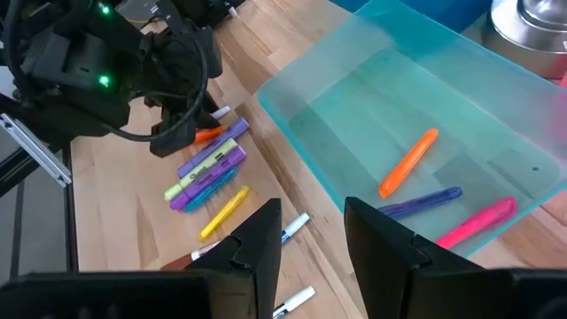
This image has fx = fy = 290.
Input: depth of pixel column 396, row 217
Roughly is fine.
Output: Roughly 27 centimetres.
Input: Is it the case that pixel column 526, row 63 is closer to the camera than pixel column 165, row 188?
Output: yep
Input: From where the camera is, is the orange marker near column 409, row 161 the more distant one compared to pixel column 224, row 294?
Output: yep
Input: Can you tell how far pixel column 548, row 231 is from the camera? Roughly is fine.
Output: About 23 centimetres from the camera.
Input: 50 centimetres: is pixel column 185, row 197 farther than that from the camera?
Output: nope
